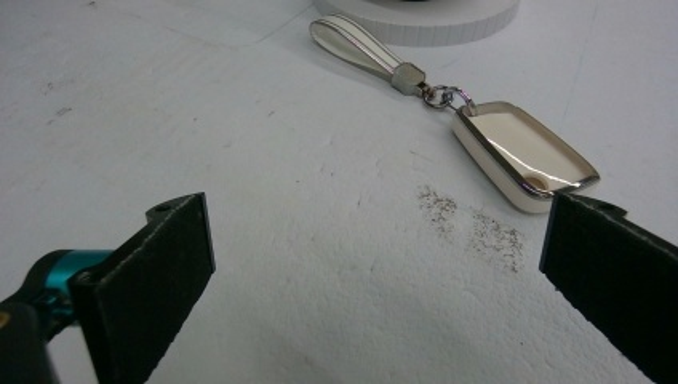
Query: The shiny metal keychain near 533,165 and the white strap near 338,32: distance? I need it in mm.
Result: 143
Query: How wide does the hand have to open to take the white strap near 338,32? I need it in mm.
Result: 22
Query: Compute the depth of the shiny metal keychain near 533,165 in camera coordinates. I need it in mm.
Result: 160
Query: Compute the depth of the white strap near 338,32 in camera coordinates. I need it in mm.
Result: 224
